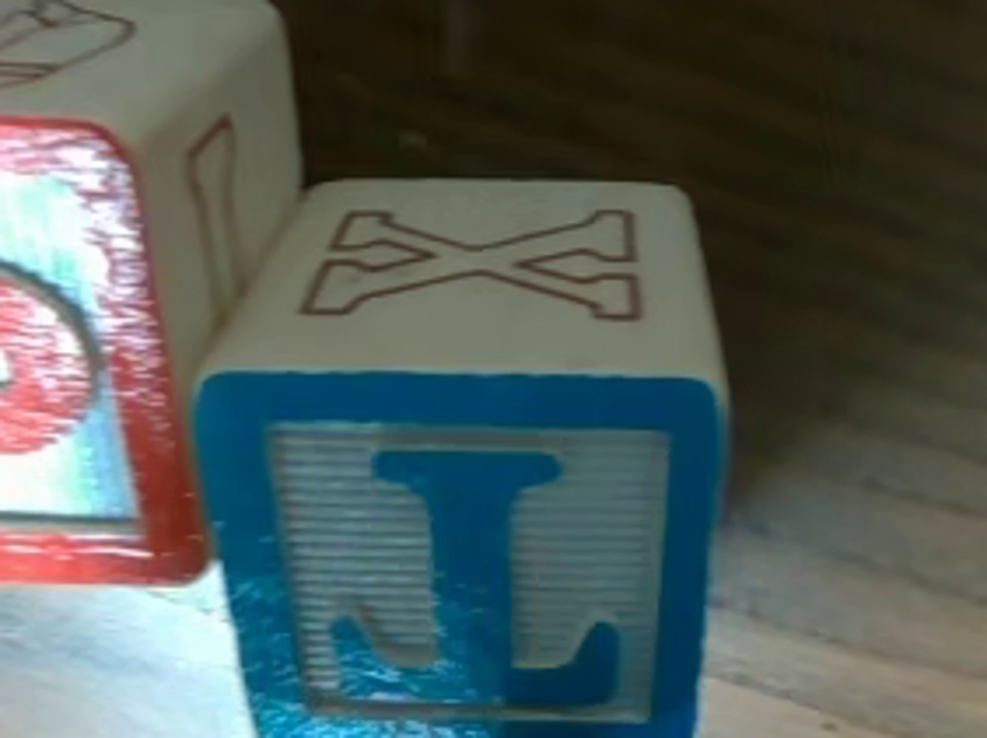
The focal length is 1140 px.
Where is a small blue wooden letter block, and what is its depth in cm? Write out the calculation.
Pixel: (460, 389)
Edge pixels: (204, 470), (719, 470)
Size in pixels = 719 - 204 = 515 px
True size ≈ 2.9 cm
Depth = focal length * true size / size in pixels = 1140 * 2.9 / 515 = 6.4 cm
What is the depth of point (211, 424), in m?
0.062
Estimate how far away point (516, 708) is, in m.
0.071
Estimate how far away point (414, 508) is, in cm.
6.4
